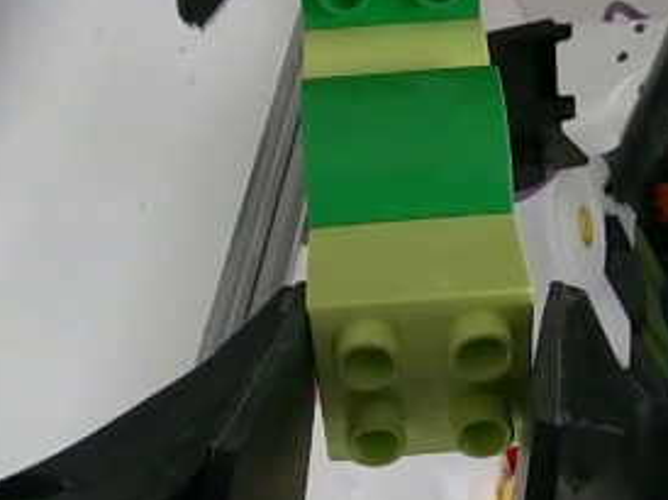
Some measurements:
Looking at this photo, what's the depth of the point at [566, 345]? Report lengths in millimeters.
Somewhere near 111 mm.

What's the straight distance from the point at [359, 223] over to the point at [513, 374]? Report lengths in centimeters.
Somewhere around 3.3 cm.

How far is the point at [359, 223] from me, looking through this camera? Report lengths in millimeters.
Close to 147 mm.

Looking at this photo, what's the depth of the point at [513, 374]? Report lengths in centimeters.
It's 13.7 cm away.

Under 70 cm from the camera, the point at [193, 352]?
yes

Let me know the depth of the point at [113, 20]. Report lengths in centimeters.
That's 44.9 cm.

